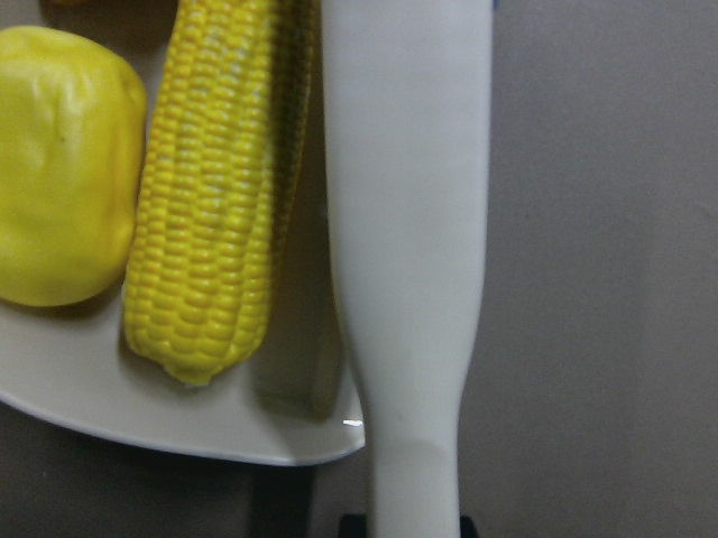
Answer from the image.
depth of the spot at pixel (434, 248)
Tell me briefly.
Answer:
The depth of the spot at pixel (434, 248) is 124 millimetres.
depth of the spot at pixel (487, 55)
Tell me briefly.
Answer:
The depth of the spot at pixel (487, 55) is 124 millimetres.
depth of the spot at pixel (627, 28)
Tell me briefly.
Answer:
The depth of the spot at pixel (627, 28) is 210 millimetres.
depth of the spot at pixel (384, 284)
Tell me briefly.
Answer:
The depth of the spot at pixel (384, 284) is 126 millimetres.
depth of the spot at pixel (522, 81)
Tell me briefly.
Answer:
The depth of the spot at pixel (522, 81) is 212 millimetres.
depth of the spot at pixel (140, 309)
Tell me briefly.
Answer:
The depth of the spot at pixel (140, 309) is 175 millimetres.
